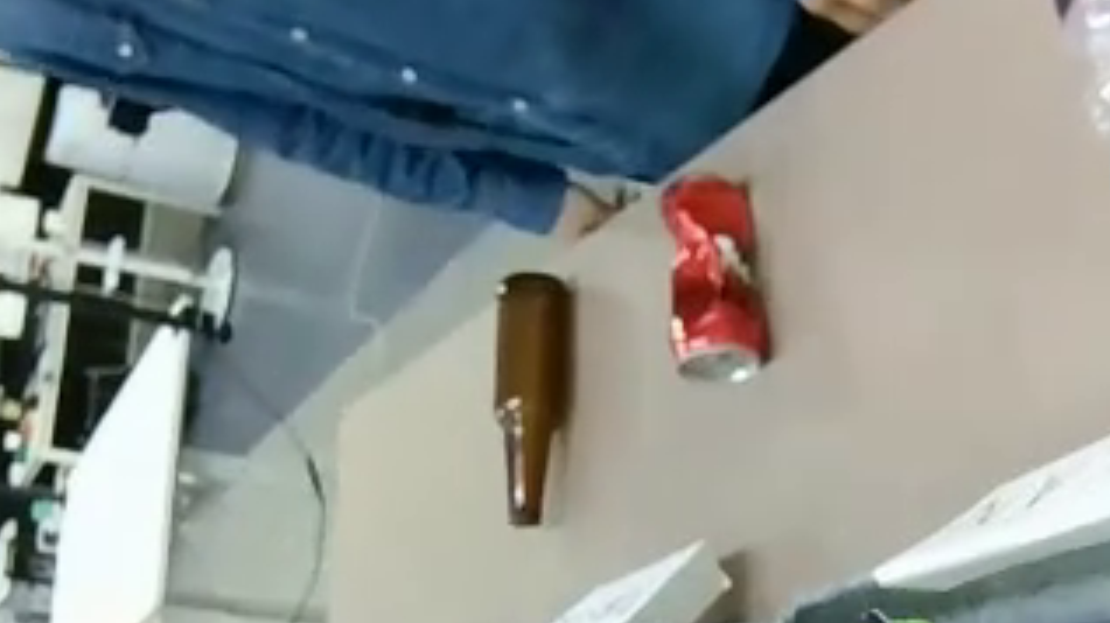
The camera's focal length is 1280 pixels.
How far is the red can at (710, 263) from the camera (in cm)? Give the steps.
True span: about 13.1 cm
Edges: (698, 175), (726, 380)
Apparent span = sqrt((726 - 698)^2 + (380 - 175)^2) = 207 px
Depth = focal length * true span / apparent span = 1280 * 13.1 / 207 = 81.0 cm
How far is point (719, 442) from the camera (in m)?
0.776
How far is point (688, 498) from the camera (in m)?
0.800
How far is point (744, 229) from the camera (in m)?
0.769
